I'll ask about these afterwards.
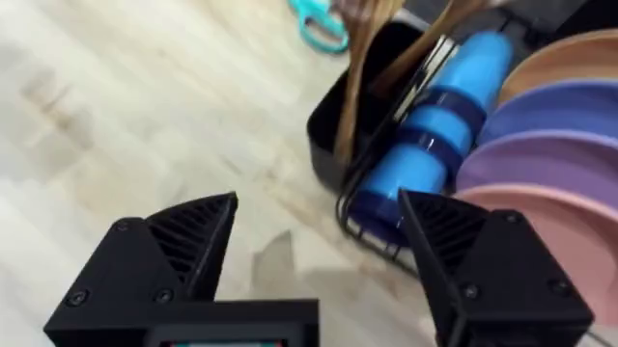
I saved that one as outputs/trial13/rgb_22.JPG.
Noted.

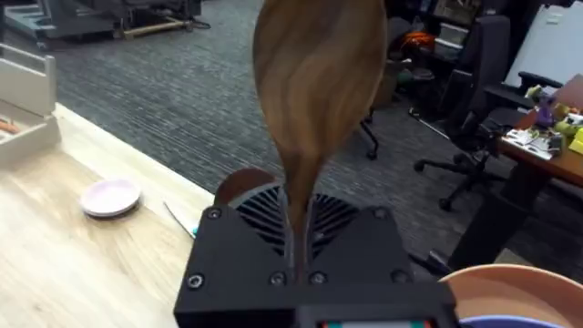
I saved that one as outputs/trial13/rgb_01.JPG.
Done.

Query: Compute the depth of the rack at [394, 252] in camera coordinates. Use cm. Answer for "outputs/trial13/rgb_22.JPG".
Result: Approximately 39.2 cm.
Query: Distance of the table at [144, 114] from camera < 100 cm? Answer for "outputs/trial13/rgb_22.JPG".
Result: yes
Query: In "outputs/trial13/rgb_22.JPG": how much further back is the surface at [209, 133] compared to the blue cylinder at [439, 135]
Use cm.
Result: By about 8.5 cm.
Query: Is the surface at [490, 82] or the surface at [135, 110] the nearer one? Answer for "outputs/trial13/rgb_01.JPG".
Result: Looks like the surface at [490, 82].
